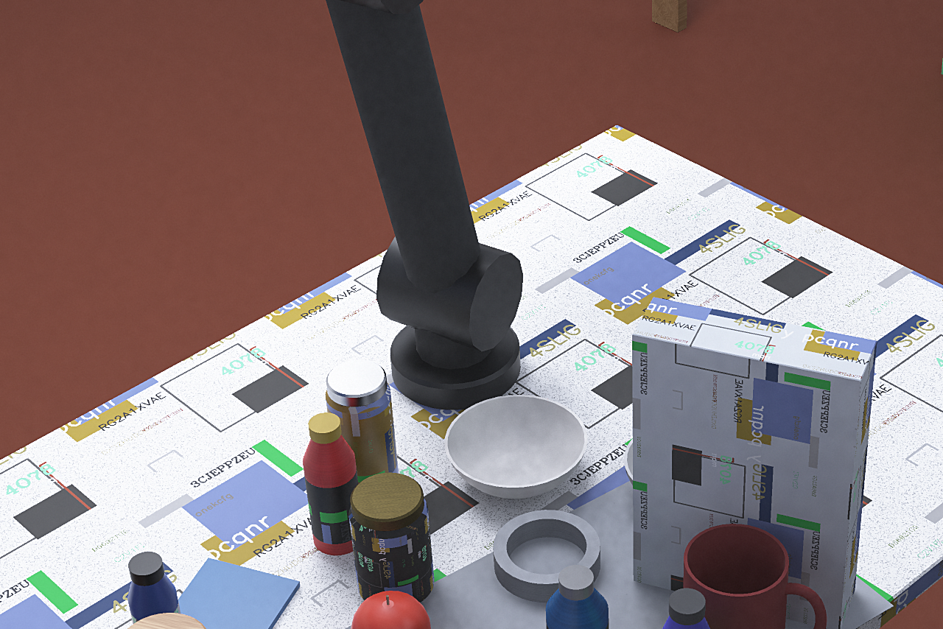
* **the jar at (391, 536) end-to-end length:** 0.1 m
* **the bottle at (329, 484) depth from viewpoint:** 1.8 m
* **the bowl at (516, 445) depth from viewpoint:** 2.0 m
